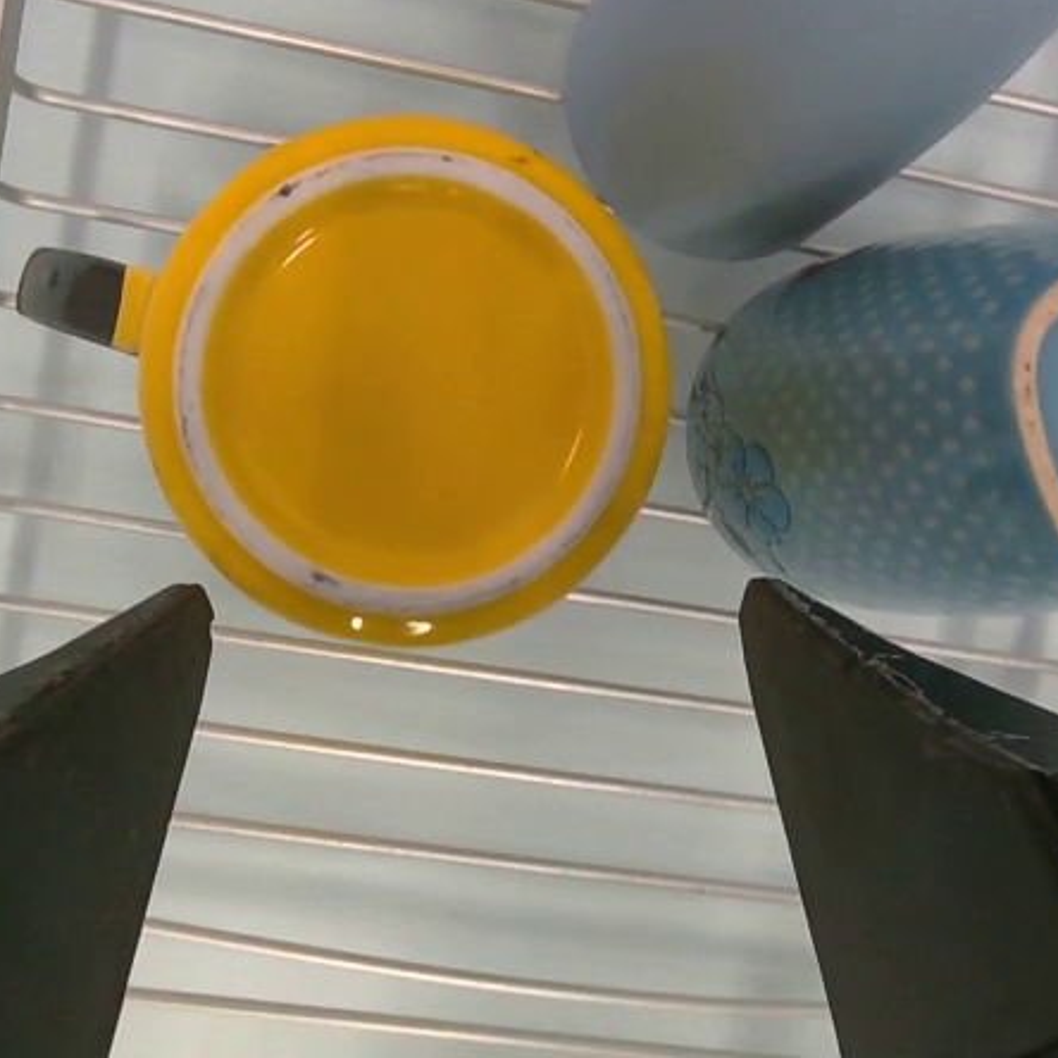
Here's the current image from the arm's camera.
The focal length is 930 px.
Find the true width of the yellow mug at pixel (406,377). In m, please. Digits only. 0.081
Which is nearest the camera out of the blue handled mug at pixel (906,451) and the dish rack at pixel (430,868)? blue handled mug
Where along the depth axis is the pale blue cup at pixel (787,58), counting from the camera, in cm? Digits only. 14.7
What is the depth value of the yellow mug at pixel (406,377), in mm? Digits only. 147
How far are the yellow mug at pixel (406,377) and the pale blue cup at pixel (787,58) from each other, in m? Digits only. 0.079
